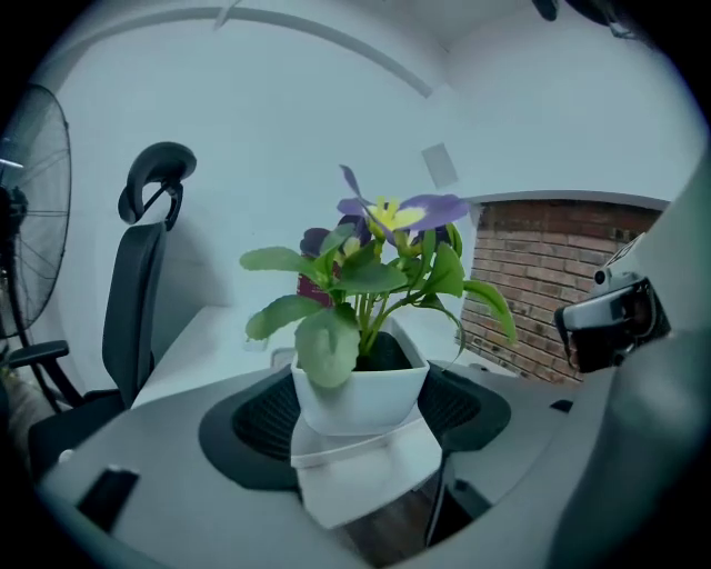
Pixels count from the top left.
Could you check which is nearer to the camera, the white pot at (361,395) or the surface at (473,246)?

the white pot at (361,395)

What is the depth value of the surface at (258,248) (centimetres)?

49.7 centimetres

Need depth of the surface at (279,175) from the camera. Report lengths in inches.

18.6 inches

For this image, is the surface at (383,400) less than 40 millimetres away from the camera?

no

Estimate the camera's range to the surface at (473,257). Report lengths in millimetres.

812 millimetres

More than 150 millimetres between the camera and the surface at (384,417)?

no

